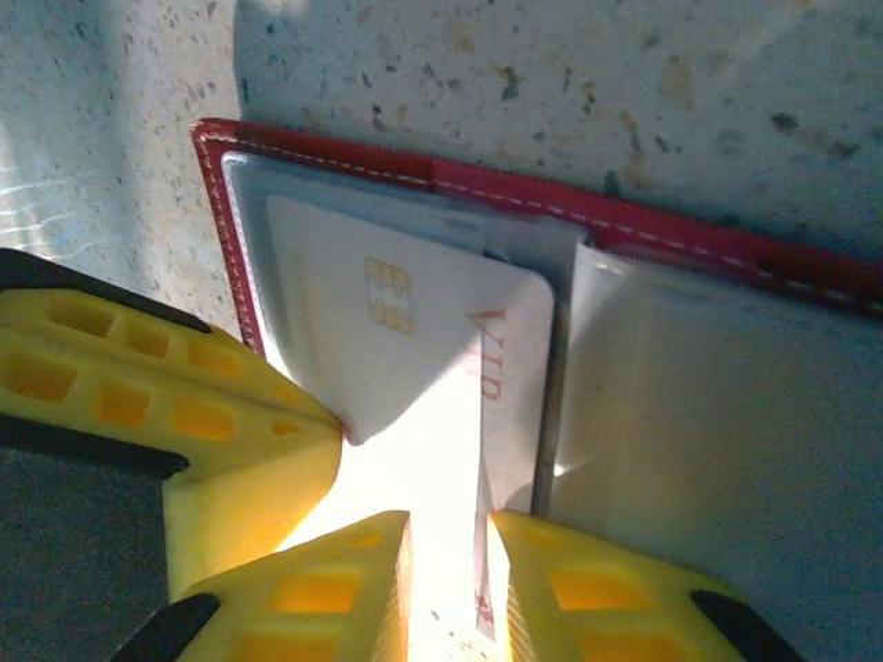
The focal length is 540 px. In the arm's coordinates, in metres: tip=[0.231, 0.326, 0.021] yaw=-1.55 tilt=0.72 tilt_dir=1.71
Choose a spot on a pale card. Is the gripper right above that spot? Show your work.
Pale card: at (415, 346)
Where the gripper would land: (469, 520)
Gap right in the picture ≈ -0.011 m
Gap up in the picture ≈ 0.032 m
Picture right, in the arm's axes = (cos(yaw), sin(yaw)) = (cos(-1.55), sin(-1.55)) = (0.021, -1.000)
Picture up, in the arm's axes = (-sin(yaw), cos(yaw)) = (1.000, 0.021)
Move = gap right * picture right + gap up * picture up = -0.011 * (0.021, -1.000) + 0.032 * (1.000, 0.021) = (0.032, 0.012) m
Goal = tip + move = (0.231, 0.326) + (0.032, 0.012) = (0.263, 0.338) m
Length of the move = sqrt(0.032^2 + 0.012^2) = 0.034 m
Lined up (within 0.02 m)? 0.034 >= 0.02, so no
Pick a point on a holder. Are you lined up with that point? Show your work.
Holder: at (662, 235)
Where the gripper would land: (469, 520)
Gap right in the picture ≈ 0.022 m
Gap up in the picture ≈ 0.058 m
Picture right, in the arm's axes = (cos(yaw), sin(yaw)) = (cos(-1.55), sin(-1.55)) = (0.021, -1.000)
Picture up, in the arm's axes = (-sin(yaw), cos(yaw)) = (1.000, 0.021)
Move = gap right * picture right + gap up * picture up = 0.022 * (0.021, -1.000) + 0.058 * (1.000, 0.021) = (0.058, -0.021) m
Goal = tip + move = (0.231, 0.326) + (0.058, -0.021) = (0.289, 0.305) m
Length of the move = sqrt(0.058^2 + (-0.021)^2) = 0.062 m
Lined up (within 0.02 m)? 0.062 >= 0.02, so no
